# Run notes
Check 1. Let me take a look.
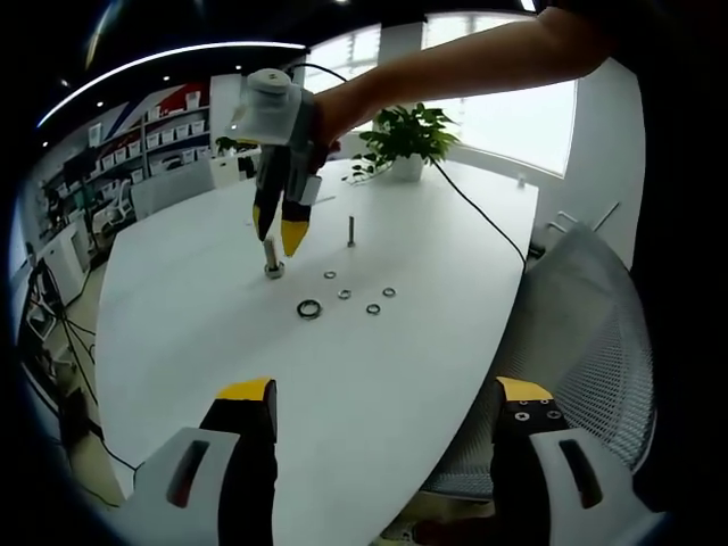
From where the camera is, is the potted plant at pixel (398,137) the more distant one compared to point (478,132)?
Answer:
No.
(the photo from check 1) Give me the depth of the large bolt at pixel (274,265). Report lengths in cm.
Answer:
34.2
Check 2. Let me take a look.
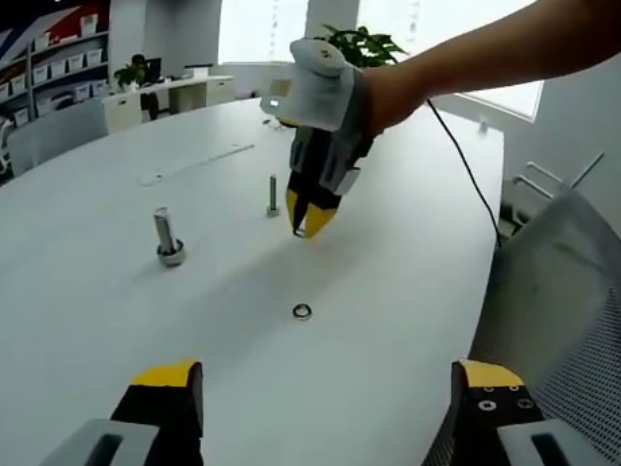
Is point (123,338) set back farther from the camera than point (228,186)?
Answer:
No.
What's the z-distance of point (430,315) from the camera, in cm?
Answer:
26.7
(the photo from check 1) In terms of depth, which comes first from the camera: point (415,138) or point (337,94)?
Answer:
point (337,94)
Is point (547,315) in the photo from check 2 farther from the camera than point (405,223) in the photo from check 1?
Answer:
No.
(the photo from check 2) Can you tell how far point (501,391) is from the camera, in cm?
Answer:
7.2
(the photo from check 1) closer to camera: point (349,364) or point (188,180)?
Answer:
point (349,364)
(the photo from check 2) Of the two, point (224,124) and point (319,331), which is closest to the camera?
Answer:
point (319,331)
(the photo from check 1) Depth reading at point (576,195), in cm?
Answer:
156.9
